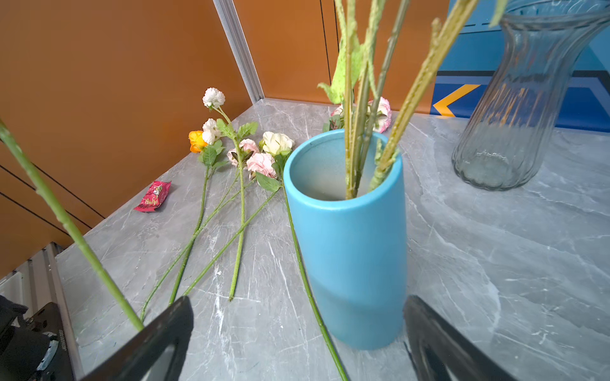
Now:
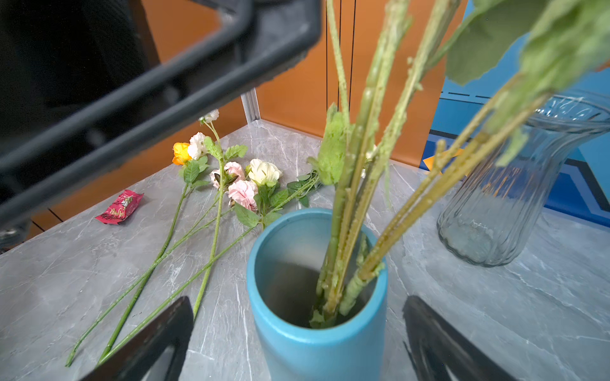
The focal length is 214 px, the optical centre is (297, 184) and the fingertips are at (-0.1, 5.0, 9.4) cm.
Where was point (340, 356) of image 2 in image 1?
[367, 222]
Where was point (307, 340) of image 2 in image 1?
[338, 207]
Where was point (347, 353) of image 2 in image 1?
[372, 217]
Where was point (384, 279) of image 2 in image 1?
[399, 162]
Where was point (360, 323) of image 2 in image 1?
[381, 190]
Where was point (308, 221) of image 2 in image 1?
[328, 144]
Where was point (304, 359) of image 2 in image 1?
[338, 228]
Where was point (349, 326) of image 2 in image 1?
[372, 194]
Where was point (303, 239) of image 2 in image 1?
[325, 164]
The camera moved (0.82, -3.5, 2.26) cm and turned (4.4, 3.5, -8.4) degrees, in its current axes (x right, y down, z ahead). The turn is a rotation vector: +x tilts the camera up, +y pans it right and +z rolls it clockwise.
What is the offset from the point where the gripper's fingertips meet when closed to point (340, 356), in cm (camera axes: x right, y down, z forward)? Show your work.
In image 1: (367, 222)
Lens distortion: small, but non-square pixels can throw off triangulation
Estimated depth ≈ 8.6 cm
Right of the camera ≈ 1.7 cm
Down from the camera ≈ 6.5 cm
From the fingertips = (right, down, depth) - fingertips = (1.7, 6.5, 8.6) - (-0.1, 5.0, 9.4) = (1.8, 1.5, -0.8) cm
If I closed now, would that point be between the fingertips? yes
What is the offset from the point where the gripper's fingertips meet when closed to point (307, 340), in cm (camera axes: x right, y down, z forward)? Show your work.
In image 1: (338, 207)
Lens distortion: small
Without the rotation = (338, 207) rotated by (-4.4, -3.5, 8.4) degrees = (320, 228)
Parallax in y = 228 - 340 = -112 px
Pixels from centre = 228 - 184 = 44 px
Depth = (focal length · move down - pixels from centre · move ahead) / parallax = (214 · (-3.5) - 44 · 2.26) / (-112) = (-749 - 99.44) / (-112) = -848.44 / (-112) = 7.6 cm
Right of the camera ≈ 0.4 cm
Down from the camera ≈ 5.2 cm
From the fingertips = (right, down, depth) - fingertips = (0.4, 5.2, 7.6) - (-0.1, 5.0, 9.4) = (0.5, 0.2, -1.8) cm
If I closed now, would that point be between the fingertips? yes
